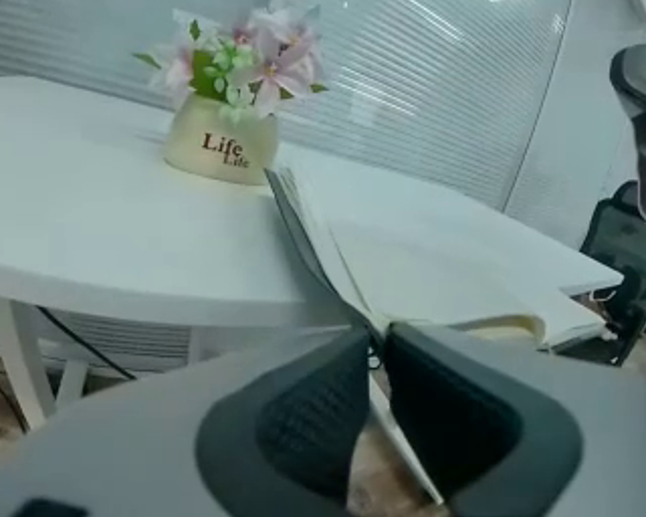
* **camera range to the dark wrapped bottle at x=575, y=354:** Not found
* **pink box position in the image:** Not in frame
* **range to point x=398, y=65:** 714 millimetres
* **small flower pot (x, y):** x=223, y=140
